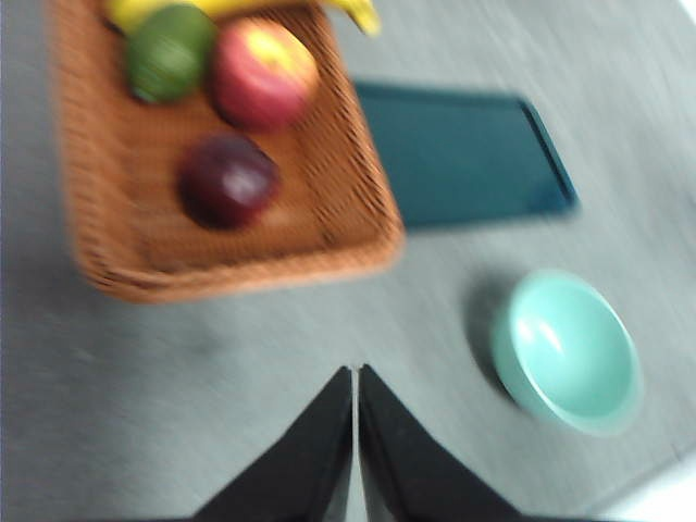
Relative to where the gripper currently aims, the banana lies 0.8 cm right and 11.3 cm up.
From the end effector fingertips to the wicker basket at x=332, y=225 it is 25.6 cm.
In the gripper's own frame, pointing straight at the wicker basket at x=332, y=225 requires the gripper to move down.
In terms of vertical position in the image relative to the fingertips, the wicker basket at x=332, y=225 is further up.
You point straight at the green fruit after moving 12.4 cm left and 9.0 cm up.
